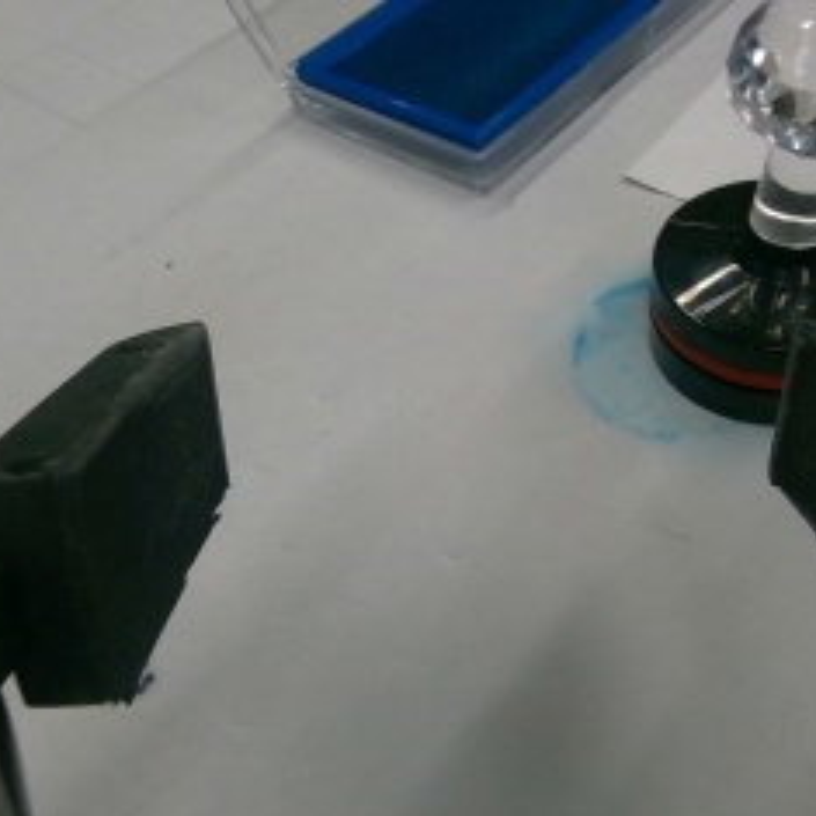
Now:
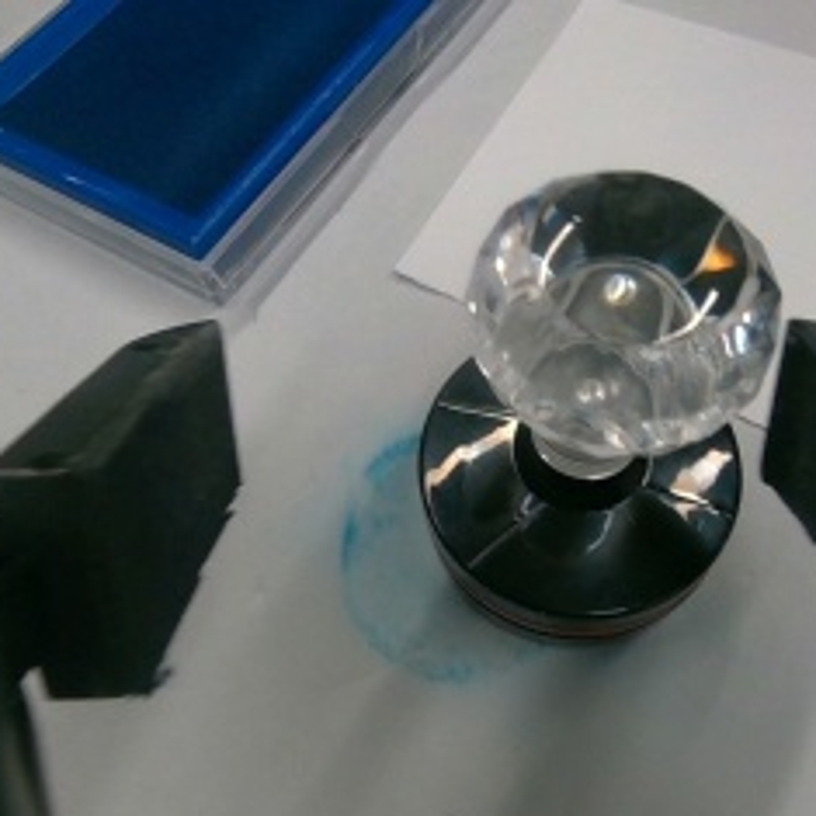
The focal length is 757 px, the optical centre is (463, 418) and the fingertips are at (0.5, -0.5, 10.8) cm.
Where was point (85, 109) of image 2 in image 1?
[397, 63]
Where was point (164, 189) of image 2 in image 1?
[454, 109]
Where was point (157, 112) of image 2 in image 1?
[451, 64]
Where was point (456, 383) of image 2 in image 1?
[687, 212]
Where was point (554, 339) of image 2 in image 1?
[790, 86]
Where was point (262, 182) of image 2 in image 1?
[529, 102]
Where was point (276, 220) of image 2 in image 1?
[532, 140]
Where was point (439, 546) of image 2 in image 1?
[655, 348]
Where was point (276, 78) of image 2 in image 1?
[541, 43]
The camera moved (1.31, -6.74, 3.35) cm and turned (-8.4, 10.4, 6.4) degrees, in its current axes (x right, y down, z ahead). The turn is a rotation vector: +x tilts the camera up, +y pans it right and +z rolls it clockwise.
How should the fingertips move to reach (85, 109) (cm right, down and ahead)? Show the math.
Same point in image 1: (397, 63)
Lens distortion: small
Without the rotation = (397, 63) rotated by (8.4, -10.4, -6.4) degrees = (191, -82)
Parallax in y = -82 − 109 = -191 px
Pixels from centre = -82 − 418 = -500 px
Depth = (focal length × move down − pixels from centre × move ahead) / parallax = (757 × (-6.74) − (-500) × 3.35) / (-191) = (-5102.18 − (-1675)) / (-191) = -3427.18 / (-191) = 17.9 cm
Right of the camera = (x − centre x) × depth / focal length = (85 − 463) × 17.9 / 757 = -8.9 cm
Down from the camera = (y − centre y) × depth / focal length = (109 − 418) × 17.9 / 757 = -7.3 cm
Offset = (right, down, depth) − fingertips = (-8.9, -7.3, 17.9) − (0.5, -0.5, 10.8) = (-9.4, -6.8, 7.1) cm
If I closed now, would that point be between the fingertips? no
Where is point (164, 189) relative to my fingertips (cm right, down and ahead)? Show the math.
Same point in image 1: (454, 109)
Lens distortion: small
Without the rotation = (454, 109) rotated by (8.4, -10.4, -6.4) degrees = (264, -28)
Parallax in y = -28 − 189 = -217 px
Pixels from centre = -28 − 418 = -446 px
Depth = (focal length × move down − pixels from centre × move ahead) / parallax = (757 × (-6.74) − (-446) × 3.35) / (-217) = (-5102.18 − (-1494.1)) / (-217) = -3608.08 / (-217) = 16.6 cm
Right of the camera = (x − centre x) × depth / focal length = (164 − 463) × 16.6 / 757 = -6.6 cm
Down from the camera = (y − centre y) × depth / focal length = (189 − 418) × 16.6 / 757 = -5.0 cm
Offset = (right, down, depth) − fingertips = (-6.6, -5.0, 16.6) − (0.5, -0.5, 10.8) = (-7.1, -4.5, 5.8) cm
If I closed now, would that point be between the fingertips? no
